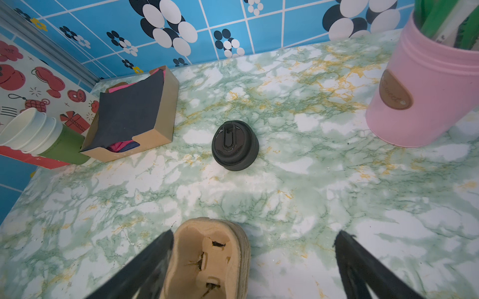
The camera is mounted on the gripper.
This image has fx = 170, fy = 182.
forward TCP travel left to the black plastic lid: 20.9 cm
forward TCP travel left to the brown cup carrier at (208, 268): 7.3 cm
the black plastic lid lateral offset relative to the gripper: left: 2.6 cm
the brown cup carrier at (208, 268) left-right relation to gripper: left
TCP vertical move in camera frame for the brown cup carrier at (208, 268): down
